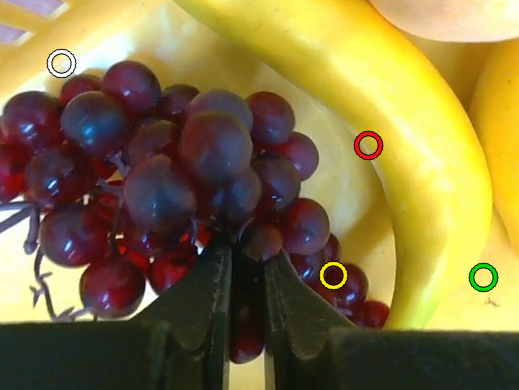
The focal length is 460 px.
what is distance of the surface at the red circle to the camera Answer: 5.9in
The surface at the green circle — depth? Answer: 8.6in
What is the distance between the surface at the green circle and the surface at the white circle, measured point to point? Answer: 8.1in
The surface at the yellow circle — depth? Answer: 6.5in
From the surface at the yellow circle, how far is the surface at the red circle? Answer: 1.9in
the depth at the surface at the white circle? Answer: 5.9in
